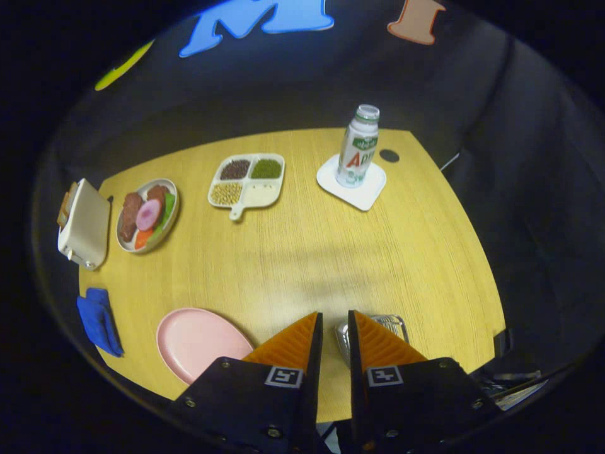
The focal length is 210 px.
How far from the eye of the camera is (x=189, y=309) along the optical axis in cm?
26.4

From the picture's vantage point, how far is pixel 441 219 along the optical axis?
1.296 feet

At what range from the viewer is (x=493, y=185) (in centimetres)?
47.1

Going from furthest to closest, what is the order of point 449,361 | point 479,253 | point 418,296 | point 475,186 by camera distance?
point 475,186, point 479,253, point 418,296, point 449,361

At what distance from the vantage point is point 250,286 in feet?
1.058

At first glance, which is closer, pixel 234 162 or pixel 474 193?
pixel 234 162

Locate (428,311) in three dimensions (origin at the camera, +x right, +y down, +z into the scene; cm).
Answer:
(21.8, 17.3, 28.7)

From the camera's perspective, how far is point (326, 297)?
0.311 metres

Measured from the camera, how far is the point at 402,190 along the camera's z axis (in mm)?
438

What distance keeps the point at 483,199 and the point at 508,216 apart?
0.429 feet

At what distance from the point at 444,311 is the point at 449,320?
0.025 metres

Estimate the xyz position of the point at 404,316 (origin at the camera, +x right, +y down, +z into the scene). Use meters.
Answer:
(0.166, 0.175, 0.286)

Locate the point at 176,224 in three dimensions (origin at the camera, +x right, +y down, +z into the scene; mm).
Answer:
(-276, -9, 391)

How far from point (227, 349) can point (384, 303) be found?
271 mm

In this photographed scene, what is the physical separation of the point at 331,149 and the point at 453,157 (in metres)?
0.586

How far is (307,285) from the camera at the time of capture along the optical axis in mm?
323

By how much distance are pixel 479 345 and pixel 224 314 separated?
1.636 feet

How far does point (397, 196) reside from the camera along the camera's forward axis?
428 mm

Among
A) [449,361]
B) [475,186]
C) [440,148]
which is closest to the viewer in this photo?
[449,361]

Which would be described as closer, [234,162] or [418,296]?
[418,296]

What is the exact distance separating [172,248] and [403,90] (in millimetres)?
734

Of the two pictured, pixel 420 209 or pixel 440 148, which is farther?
pixel 440 148

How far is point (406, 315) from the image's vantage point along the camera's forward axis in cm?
28.7
